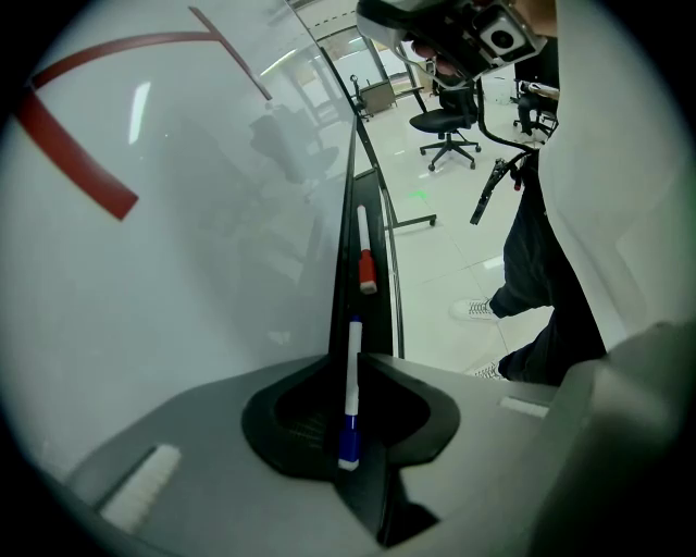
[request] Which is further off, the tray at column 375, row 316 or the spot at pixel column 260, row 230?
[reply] The tray at column 375, row 316
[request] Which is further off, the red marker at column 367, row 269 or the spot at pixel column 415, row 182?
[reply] The spot at pixel column 415, row 182
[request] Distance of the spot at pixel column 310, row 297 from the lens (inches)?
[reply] 4.4 inches
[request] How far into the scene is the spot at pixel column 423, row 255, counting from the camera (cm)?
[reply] 105.7 centimetres
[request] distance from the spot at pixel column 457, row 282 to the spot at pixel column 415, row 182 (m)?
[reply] 1.140 metres
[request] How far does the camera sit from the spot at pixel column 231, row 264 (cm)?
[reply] 6.3 centimetres
